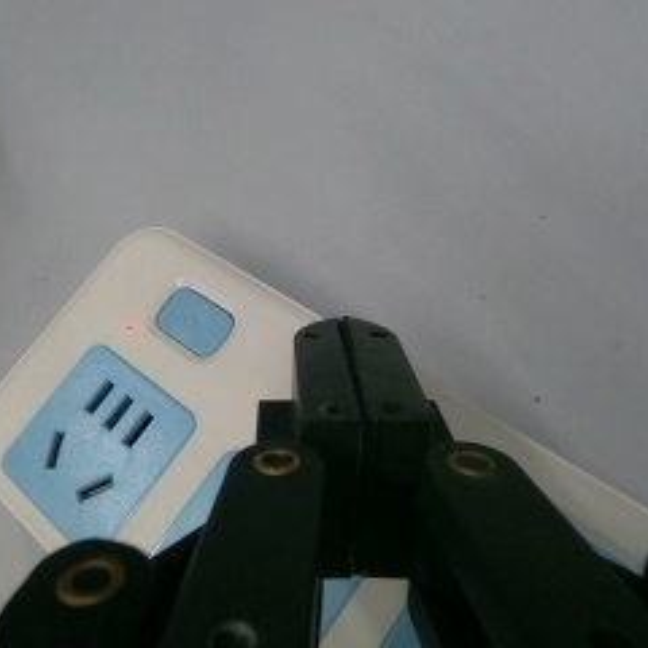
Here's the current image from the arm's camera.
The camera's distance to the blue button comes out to 12.8 centimetres.
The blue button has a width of 1.2 centimetres.
